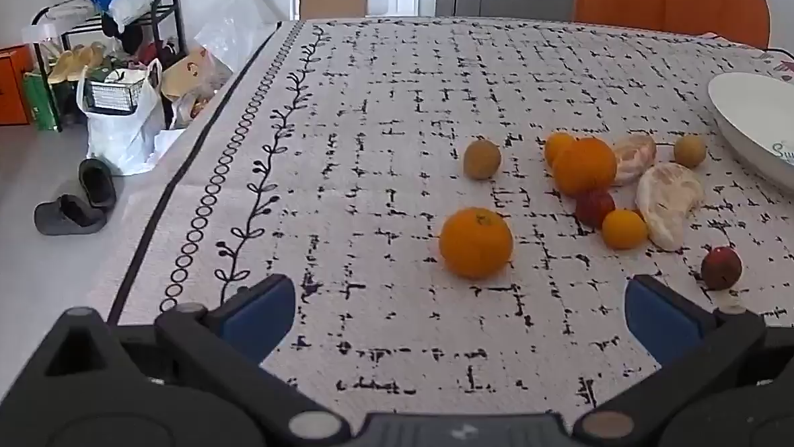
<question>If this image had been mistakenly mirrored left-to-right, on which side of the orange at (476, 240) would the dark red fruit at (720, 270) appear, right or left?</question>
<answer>left</answer>
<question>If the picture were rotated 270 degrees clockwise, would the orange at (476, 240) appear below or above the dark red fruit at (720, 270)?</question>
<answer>below</answer>
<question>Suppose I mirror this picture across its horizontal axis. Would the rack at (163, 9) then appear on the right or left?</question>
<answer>left</answer>
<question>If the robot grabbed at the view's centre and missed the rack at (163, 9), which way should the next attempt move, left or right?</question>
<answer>left</answer>
